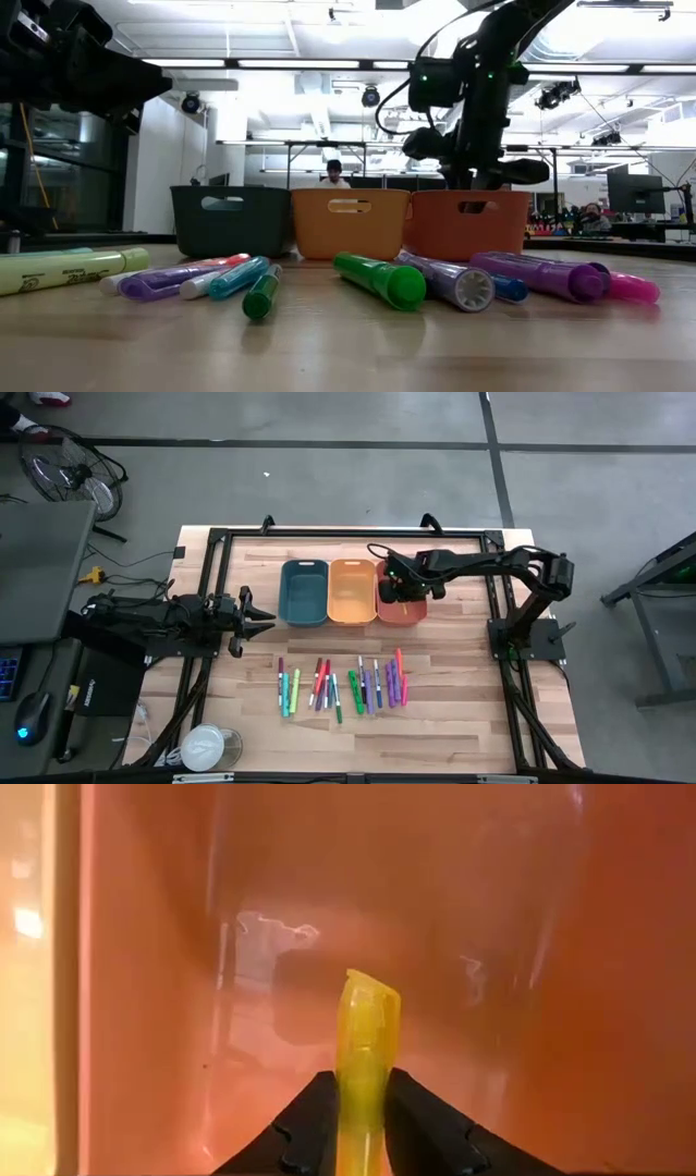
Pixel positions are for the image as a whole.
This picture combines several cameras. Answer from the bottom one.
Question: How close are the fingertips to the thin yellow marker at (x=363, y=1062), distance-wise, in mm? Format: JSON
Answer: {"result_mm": 9}

